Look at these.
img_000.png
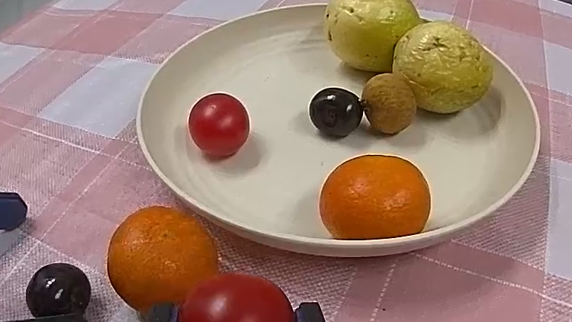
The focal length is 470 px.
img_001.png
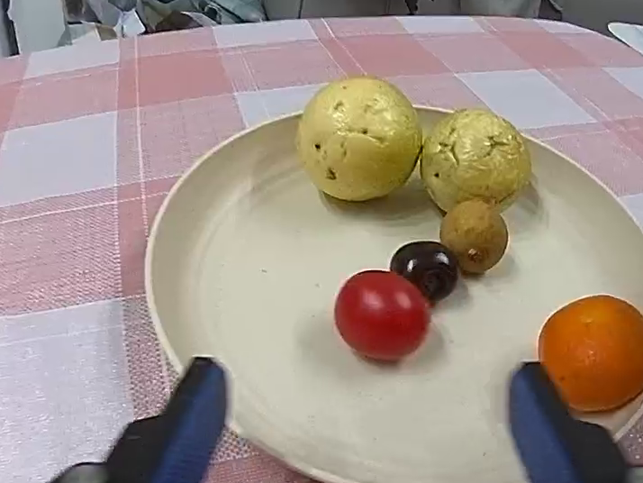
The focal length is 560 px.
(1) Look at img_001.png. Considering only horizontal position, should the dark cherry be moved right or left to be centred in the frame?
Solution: Left
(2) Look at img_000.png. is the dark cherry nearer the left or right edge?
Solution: Left
